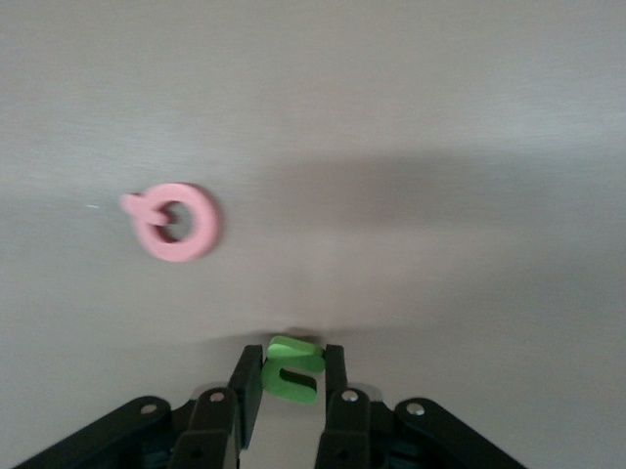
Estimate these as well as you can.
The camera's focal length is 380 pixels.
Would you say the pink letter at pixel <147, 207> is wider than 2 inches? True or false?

False.

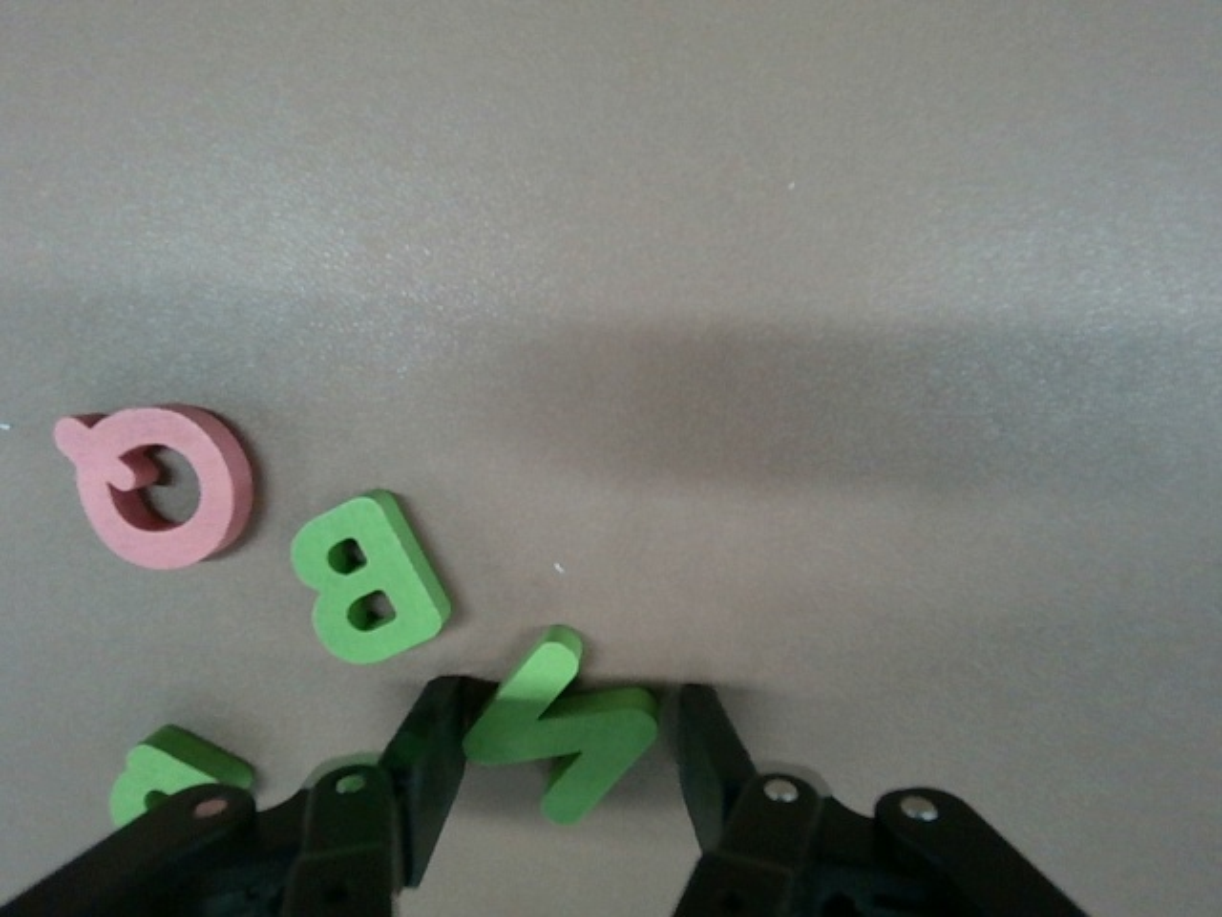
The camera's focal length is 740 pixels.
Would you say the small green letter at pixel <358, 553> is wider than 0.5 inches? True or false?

True.

